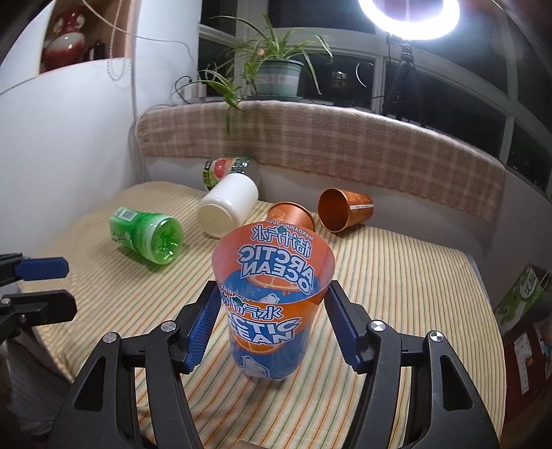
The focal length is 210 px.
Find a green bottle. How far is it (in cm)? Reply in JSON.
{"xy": [156, 236], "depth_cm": 23.0}
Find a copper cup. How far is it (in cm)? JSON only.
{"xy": [342, 209], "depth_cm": 34.1}
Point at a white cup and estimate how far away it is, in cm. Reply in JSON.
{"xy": [227, 206], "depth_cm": 27.9}
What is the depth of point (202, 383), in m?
0.144
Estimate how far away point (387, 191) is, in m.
0.359
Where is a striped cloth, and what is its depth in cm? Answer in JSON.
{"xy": [416, 286], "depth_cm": 24.1}
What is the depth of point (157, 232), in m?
0.231
